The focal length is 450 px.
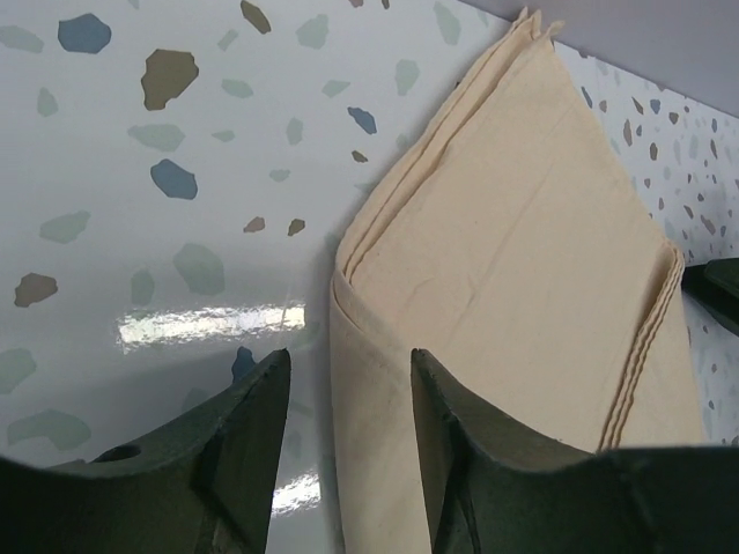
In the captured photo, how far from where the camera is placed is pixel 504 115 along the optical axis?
0.248 metres

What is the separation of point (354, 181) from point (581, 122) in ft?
0.607

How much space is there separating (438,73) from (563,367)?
0.178 metres

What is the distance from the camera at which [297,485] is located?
16.7 centimetres

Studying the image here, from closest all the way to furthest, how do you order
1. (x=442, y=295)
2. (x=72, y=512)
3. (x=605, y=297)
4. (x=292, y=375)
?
1. (x=72, y=512)
2. (x=292, y=375)
3. (x=442, y=295)
4. (x=605, y=297)

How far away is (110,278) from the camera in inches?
5.53

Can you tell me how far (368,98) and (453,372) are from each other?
13.2 cm

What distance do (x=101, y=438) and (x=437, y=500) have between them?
10.5cm

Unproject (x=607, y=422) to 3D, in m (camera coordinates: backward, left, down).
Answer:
(-0.281, -0.151, 0.093)

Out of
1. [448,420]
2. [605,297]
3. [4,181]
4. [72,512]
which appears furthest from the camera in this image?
[605,297]

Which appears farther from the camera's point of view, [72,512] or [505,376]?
[505,376]

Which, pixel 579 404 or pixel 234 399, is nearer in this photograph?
pixel 234 399

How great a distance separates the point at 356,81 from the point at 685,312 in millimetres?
326

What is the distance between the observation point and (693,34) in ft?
0.989

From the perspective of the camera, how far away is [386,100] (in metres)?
0.207

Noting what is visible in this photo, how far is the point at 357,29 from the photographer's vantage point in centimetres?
20.2

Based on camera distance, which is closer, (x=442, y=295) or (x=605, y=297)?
(x=442, y=295)

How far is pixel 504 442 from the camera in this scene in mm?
73

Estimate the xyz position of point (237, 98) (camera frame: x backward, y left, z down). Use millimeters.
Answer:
(-168, 49, -66)

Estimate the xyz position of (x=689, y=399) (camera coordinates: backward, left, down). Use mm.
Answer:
(-323, -235, 90)

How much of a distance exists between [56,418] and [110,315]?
32 mm

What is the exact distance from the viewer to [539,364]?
0.818ft

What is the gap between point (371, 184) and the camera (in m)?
0.199
